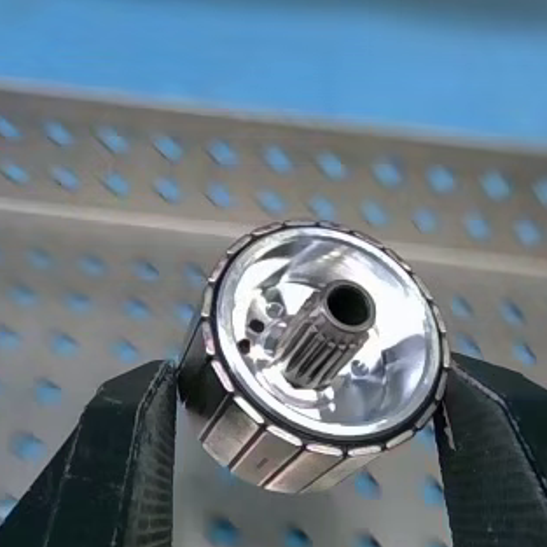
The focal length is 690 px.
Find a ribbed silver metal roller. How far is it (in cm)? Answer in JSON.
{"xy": [317, 357], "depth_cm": 9.2}
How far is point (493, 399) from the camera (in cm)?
8.1
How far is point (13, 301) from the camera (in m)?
0.177
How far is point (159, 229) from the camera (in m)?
0.198
